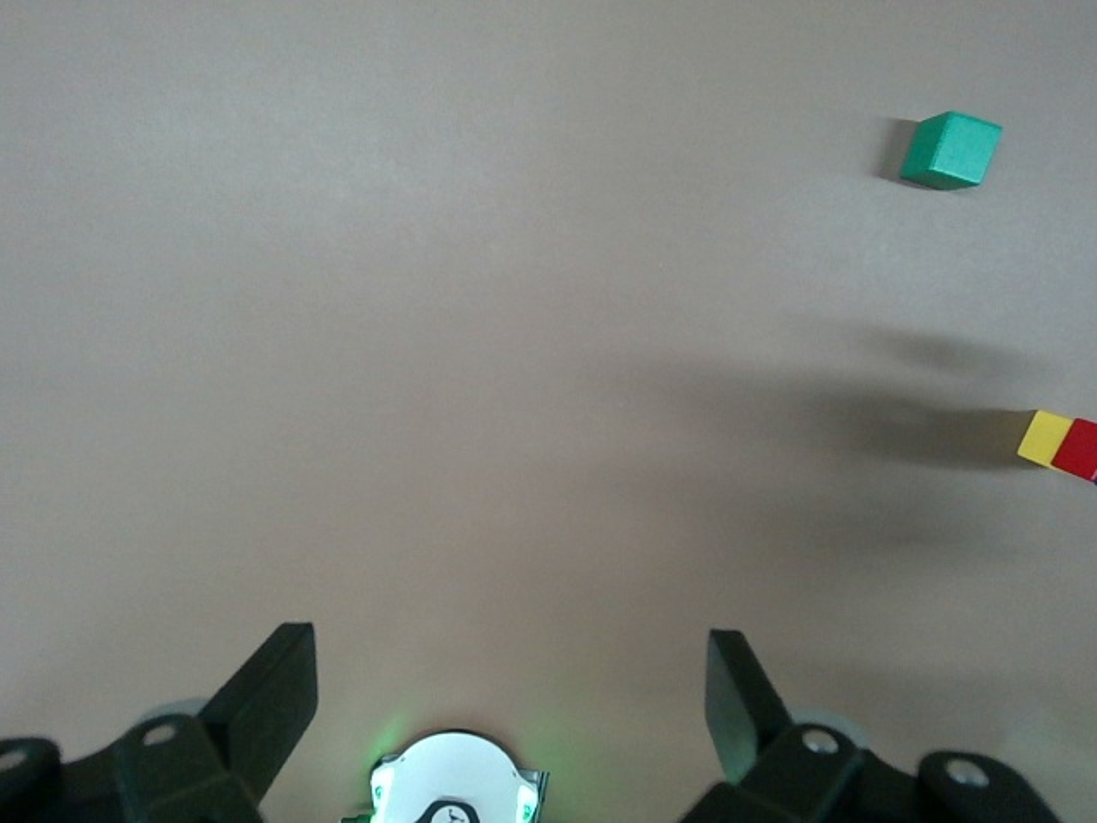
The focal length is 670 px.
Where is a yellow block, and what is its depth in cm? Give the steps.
Pixel: (1046, 436)
Opposite edges: (1033, 462), (1054, 415)
Apparent size = sqrt((1054 - 1033)**2 + (462 - 415)**2) = 51 px
Actual size ~ 5.0 cm
Distance from the camera = focal length * actual size / apparent size = 670 * 5.0 / 51 = 65.7 cm
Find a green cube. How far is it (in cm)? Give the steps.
Pixel: (950, 153)
Opposite edges: (913, 139), (988, 164)
Apparent size = sqrt((988 - 913)**2 + (164 - 139)**2) = 79 px
Actual size ~ 6.5 cm
Distance from the camera = focal length * actual size / apparent size = 670 * 6.5 / 79 = 55.1 cm
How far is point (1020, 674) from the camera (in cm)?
74.1
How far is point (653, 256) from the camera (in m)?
0.621
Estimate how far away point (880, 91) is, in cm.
59.0
